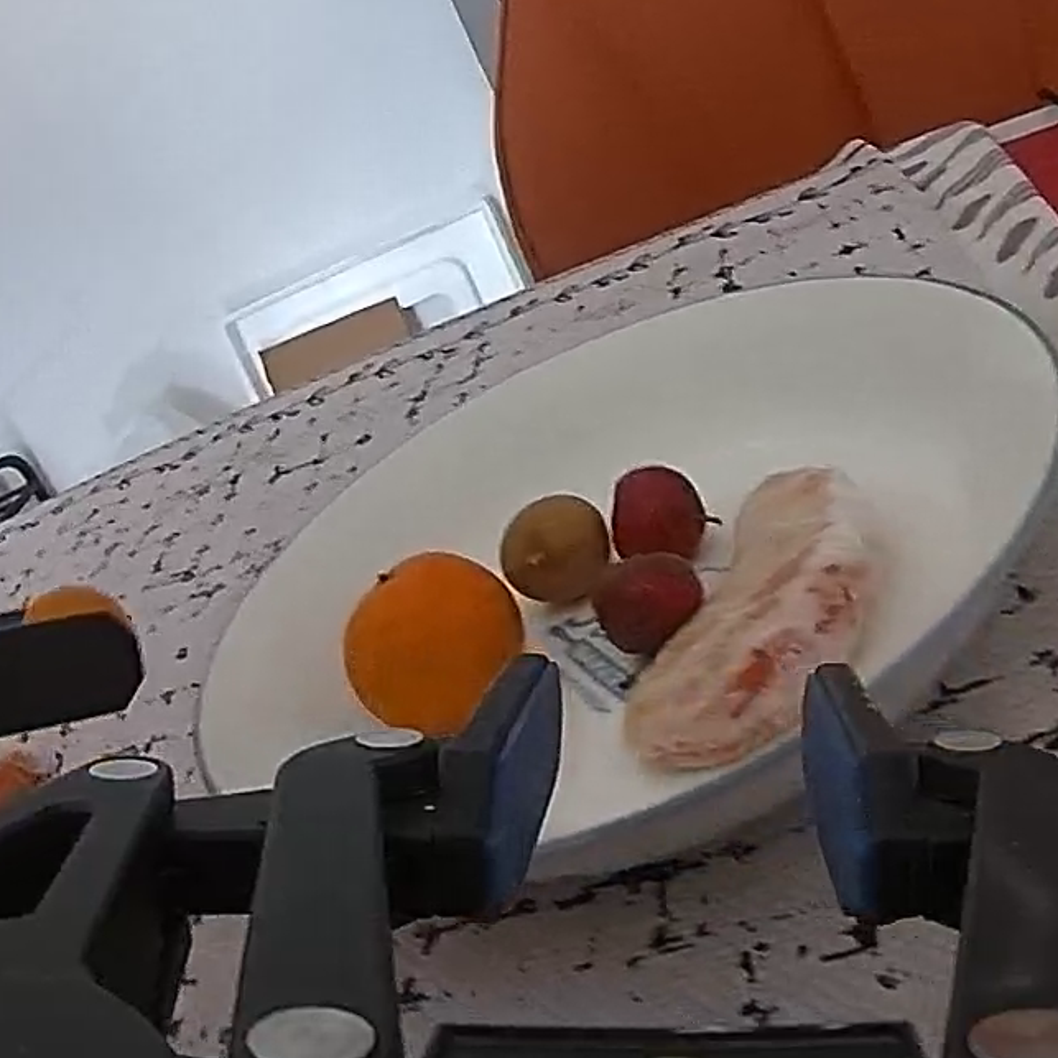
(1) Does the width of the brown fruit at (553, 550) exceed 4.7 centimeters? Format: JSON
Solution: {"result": false}
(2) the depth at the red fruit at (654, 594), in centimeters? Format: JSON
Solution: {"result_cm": 25.8}
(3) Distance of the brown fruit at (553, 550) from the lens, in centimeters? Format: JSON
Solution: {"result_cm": 29.0}
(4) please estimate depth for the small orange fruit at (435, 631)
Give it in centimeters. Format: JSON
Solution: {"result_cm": 26.3}
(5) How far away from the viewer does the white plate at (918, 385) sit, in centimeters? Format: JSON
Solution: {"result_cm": 28.7}
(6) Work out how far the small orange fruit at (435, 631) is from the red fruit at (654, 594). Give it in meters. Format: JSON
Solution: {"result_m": 0.049}
